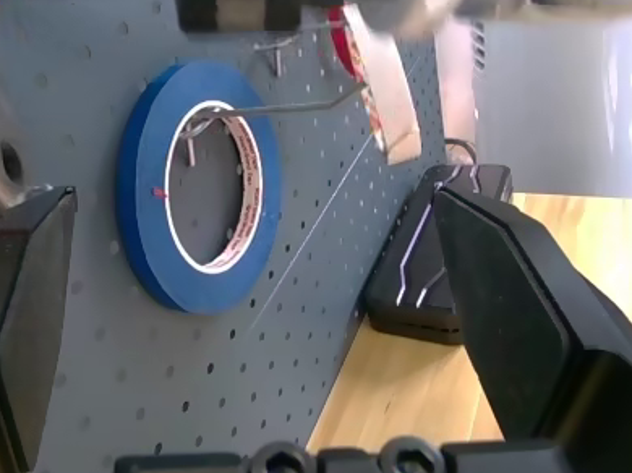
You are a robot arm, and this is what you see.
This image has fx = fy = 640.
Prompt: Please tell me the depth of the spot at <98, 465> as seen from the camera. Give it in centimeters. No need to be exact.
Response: 25 cm

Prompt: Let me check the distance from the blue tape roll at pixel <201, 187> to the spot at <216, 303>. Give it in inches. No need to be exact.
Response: 2 in

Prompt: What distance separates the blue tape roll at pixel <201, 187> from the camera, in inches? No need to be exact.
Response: 12 in

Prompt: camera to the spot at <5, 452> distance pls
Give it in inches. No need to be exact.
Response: 3 in

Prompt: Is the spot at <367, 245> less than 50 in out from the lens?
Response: yes

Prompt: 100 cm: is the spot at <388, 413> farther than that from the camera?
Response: no

